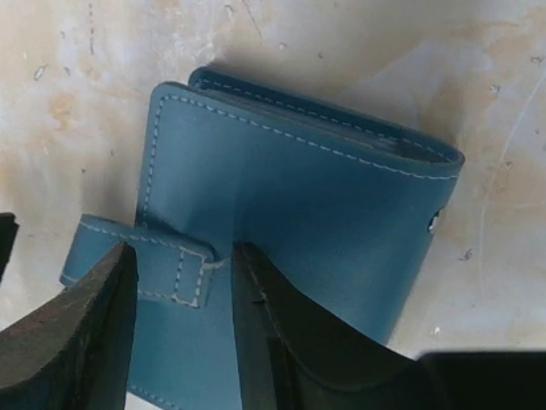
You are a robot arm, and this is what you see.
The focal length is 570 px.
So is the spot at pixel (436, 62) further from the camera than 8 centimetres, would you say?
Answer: yep
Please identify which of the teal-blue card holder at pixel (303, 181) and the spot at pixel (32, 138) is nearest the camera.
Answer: That would be the teal-blue card holder at pixel (303, 181).
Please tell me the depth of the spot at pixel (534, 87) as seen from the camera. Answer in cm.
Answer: I'd say 13.0 centimetres.
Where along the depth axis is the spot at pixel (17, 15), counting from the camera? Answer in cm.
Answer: Looks like 17.5 centimetres.
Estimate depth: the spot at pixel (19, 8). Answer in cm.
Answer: It's 17.4 centimetres away.
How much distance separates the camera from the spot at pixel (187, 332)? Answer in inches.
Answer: 6.5 inches or so.
